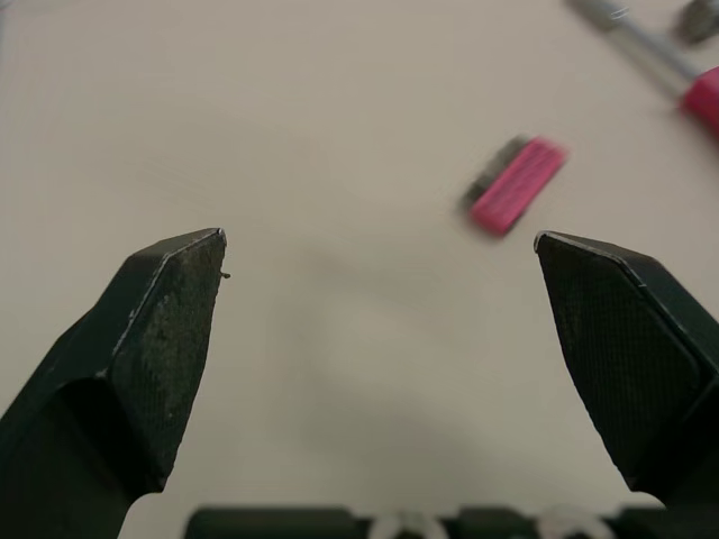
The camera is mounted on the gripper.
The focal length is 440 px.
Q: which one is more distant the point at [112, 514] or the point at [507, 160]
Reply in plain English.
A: It's the point at [507, 160].
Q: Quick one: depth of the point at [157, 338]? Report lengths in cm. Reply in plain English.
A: Roughly 6.4 cm.
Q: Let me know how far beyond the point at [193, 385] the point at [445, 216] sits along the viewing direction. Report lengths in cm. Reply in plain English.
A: 10.2 cm more distance.
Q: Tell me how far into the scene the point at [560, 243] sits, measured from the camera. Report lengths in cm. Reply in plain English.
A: Looks like 8.8 cm.
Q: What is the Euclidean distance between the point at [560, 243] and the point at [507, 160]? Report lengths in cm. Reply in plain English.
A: Close to 11.5 cm.
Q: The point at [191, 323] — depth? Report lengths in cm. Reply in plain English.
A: Close to 7.7 cm.
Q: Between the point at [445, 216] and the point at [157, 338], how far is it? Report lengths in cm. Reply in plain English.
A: Just about 13.6 cm.
